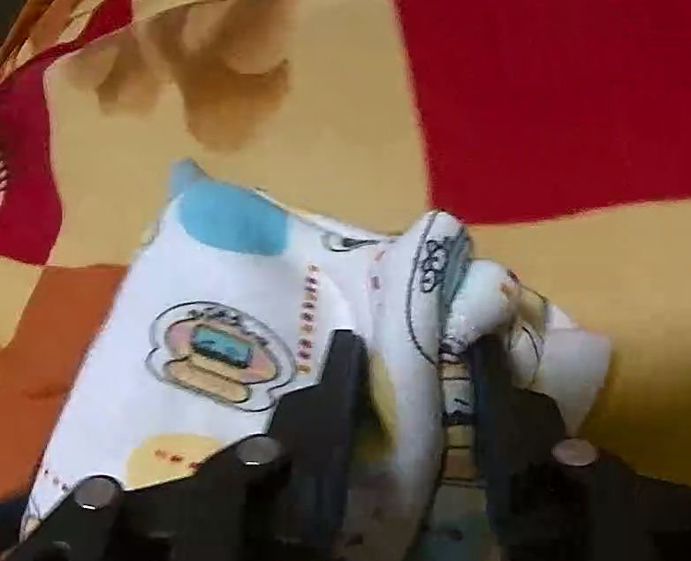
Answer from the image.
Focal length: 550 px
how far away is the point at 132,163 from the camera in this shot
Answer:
26.1 cm
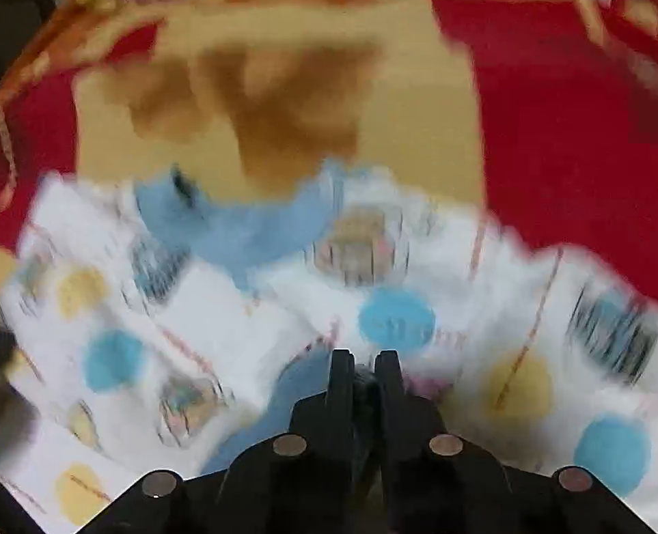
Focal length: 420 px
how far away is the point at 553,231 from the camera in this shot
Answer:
14.1 cm
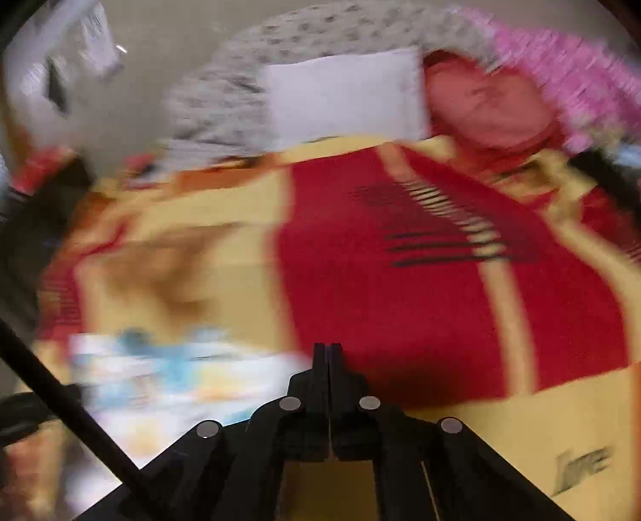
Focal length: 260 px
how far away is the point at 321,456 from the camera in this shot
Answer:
6.2 cm
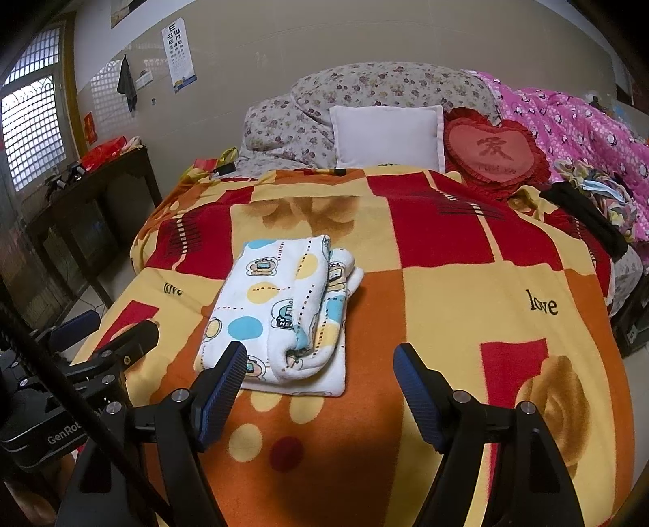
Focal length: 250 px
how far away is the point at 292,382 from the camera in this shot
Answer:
19.7 cm
